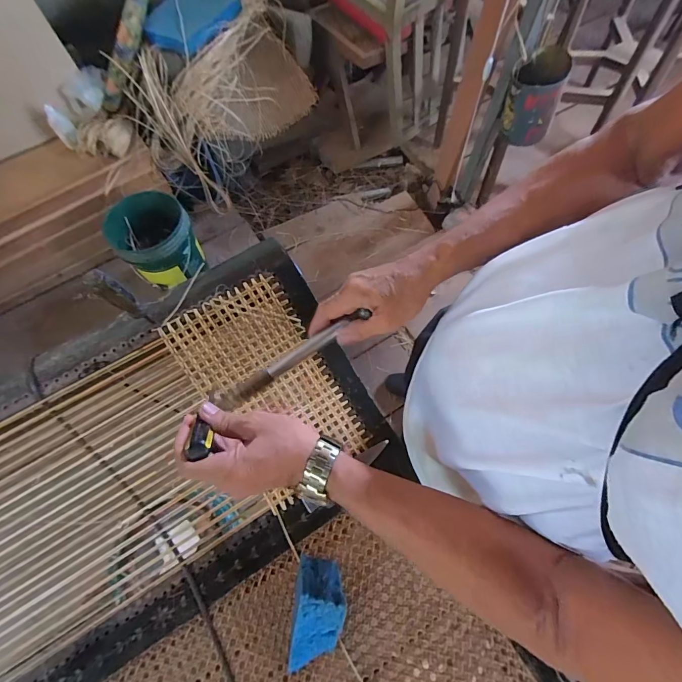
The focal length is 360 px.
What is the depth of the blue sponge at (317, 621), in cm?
41.2
